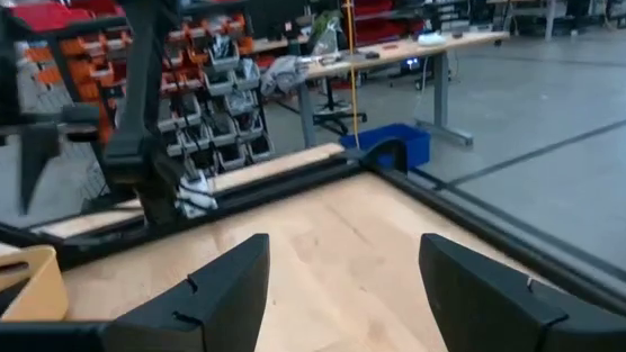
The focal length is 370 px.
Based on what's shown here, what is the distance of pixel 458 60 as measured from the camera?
535.3cm

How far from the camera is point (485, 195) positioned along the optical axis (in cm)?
209.1

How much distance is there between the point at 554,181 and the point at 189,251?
2263mm

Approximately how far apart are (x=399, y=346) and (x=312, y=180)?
0.349 metres

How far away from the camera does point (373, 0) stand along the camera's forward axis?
160.16 inches

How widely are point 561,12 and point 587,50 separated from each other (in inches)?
48.30

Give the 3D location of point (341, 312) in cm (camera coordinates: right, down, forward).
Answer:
(3.0, 14.2, 37.6)

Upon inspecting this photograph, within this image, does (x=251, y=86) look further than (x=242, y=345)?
Yes

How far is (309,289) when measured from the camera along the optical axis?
412 millimetres

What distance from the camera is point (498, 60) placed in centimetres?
517.1

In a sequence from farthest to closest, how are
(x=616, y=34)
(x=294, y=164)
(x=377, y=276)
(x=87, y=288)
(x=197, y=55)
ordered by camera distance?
(x=616, y=34) → (x=197, y=55) → (x=294, y=164) → (x=87, y=288) → (x=377, y=276)

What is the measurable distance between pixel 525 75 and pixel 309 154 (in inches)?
174.68

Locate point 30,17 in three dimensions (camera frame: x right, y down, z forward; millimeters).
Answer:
(-1533, -861, 1962)

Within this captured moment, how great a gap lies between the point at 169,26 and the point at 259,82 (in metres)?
1.526

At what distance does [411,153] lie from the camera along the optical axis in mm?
2473

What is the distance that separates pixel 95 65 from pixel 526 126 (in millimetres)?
3055

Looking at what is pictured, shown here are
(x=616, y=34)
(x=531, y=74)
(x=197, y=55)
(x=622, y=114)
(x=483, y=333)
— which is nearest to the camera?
(x=483, y=333)

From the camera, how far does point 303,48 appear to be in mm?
3420

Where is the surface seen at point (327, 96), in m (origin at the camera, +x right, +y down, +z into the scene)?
(0.135, -0.786, 3.628)

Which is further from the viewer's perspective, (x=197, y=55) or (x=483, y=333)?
(x=197, y=55)

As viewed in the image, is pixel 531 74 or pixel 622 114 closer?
pixel 622 114

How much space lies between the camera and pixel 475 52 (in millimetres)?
5669

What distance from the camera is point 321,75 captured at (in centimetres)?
220.0
